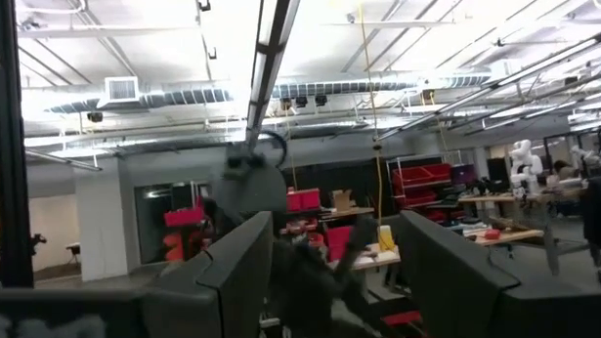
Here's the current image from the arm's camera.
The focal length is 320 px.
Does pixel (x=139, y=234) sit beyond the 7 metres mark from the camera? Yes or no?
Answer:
no
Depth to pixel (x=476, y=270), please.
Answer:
~0.06 metres
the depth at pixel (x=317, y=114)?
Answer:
~5.17 metres
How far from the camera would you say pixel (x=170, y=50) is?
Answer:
~3.41 metres
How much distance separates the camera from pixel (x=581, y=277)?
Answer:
~3.06 metres
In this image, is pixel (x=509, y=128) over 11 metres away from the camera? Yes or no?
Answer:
no
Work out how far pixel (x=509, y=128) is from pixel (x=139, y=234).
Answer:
~6.42 metres
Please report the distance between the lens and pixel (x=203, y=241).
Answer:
~2.44 metres
